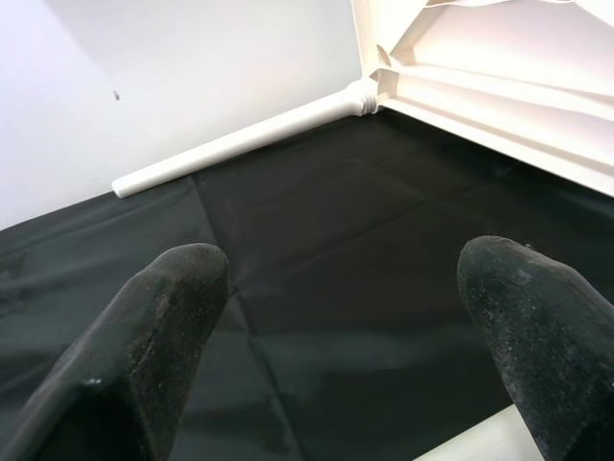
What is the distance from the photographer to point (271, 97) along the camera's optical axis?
0.617 m

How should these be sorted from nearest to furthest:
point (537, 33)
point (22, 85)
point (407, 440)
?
1. point (407, 440)
2. point (537, 33)
3. point (22, 85)

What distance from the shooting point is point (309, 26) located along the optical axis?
1.933 feet

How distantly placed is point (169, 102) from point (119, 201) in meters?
0.162

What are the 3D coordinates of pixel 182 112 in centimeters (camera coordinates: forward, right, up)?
(57.9, -19.4, 17.5)

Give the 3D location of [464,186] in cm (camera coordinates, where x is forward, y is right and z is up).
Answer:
(37.7, 14.7, 4.2)

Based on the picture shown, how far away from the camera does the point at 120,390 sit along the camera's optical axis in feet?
0.182

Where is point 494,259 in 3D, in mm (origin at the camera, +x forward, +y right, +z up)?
(83, 39, -6)

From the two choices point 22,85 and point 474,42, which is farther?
point 22,85

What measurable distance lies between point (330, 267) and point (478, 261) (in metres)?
0.220

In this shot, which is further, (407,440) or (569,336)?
(407,440)

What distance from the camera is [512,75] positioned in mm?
321

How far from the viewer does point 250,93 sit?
0.603 m

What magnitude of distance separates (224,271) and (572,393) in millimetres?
73

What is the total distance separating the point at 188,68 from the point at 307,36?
0.610 feet

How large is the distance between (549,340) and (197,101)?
1.948 feet

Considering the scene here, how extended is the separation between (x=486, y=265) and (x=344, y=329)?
17.8 cm

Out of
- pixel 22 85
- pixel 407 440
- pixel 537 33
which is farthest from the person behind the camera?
pixel 22 85

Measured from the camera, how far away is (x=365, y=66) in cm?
54.7

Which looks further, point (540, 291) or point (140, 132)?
point (140, 132)

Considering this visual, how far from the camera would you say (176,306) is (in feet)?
0.229

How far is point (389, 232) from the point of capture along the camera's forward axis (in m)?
0.332

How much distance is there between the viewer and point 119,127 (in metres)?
0.554
